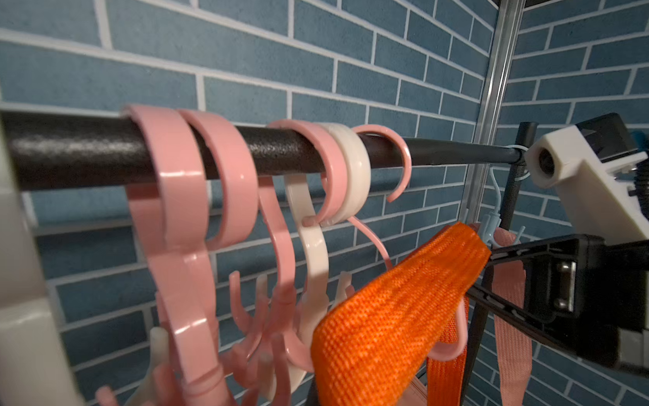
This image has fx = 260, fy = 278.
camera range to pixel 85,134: 6.4 cm
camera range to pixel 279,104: 29.5 cm
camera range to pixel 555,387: 51.6 cm
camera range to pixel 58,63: 19.4 cm
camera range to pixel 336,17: 31.3 cm
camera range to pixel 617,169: 14.3 cm
